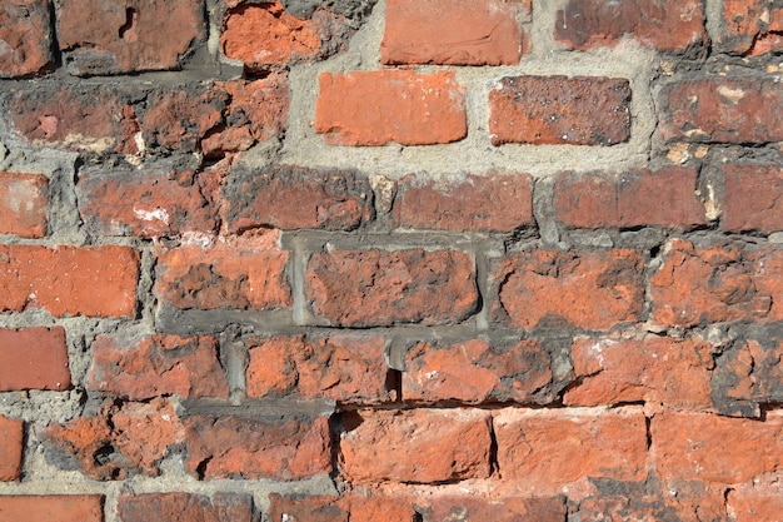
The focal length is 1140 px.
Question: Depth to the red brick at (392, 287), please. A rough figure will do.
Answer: Approx. 100 cm

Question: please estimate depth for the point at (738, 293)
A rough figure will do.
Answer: Approx. 99 cm

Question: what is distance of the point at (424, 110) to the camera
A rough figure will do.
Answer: Approx. 101 cm

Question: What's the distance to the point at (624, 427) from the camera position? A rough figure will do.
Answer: Approx. 101 cm

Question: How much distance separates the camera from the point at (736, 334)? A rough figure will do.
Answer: Approx. 99 cm

